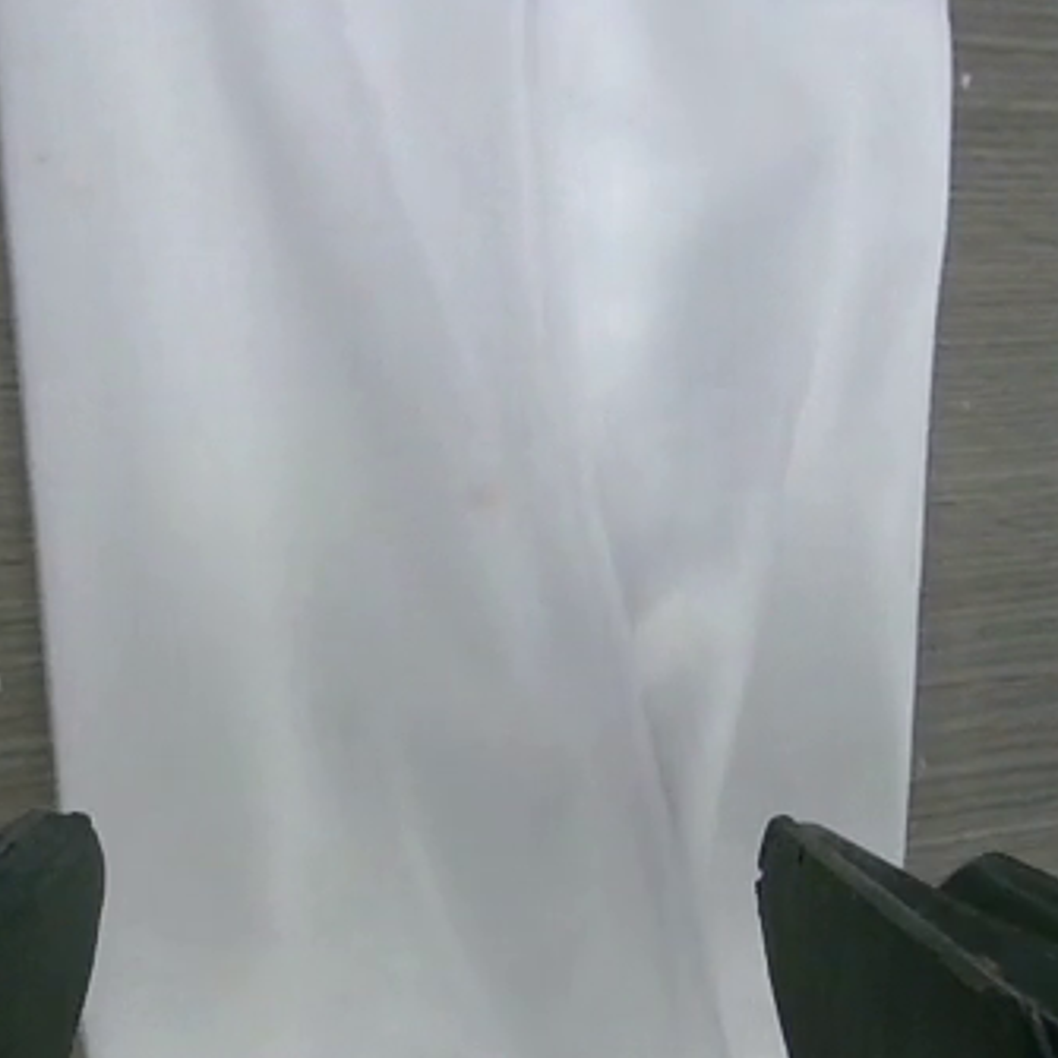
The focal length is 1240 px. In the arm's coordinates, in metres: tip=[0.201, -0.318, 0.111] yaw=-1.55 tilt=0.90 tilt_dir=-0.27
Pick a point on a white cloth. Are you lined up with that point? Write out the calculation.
White cloth: at (475, 279)
Spot straight below the gripper: (263, 780)
Offset right in the picture ≈ 0.041 m
Offset up in the picture ≈ 0.098 m
Picture right, in the arm's axes = (cos(yaw), sin(yaw)) = (cos(-1.55), sin(-1.55)) = (0.021, -1.000)
Picture up, in the arm's axes = (-sin(yaw), cos(yaw)) = (1.000, 0.021)
Move = offset right × picture right + offset up × picture up = 0.041 × (0.021, -1.000) + 0.098 × (1.000, 0.021) = (0.099, -0.039) m
New position = tip + move = (0.201, -0.318) + (0.099, -0.039) = (0.300, -0.357) m
Length of the move = √(0.099² + (-0.039)²) = 0.106 m
Lined up (within 0.02 m)? 0.106 ≥ 0.02, so no
